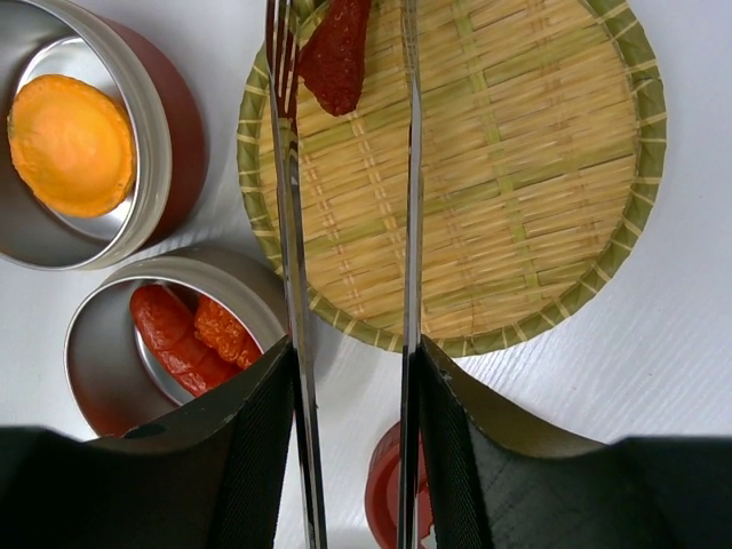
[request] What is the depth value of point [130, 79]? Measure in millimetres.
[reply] 176 millimetres
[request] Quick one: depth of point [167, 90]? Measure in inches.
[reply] 7.6 inches
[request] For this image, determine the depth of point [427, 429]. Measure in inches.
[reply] 4.2 inches
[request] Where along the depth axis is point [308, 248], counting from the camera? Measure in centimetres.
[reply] 21.7 centimetres
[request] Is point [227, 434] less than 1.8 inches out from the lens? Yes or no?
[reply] No
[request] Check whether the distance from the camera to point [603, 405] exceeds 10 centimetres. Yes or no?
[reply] Yes
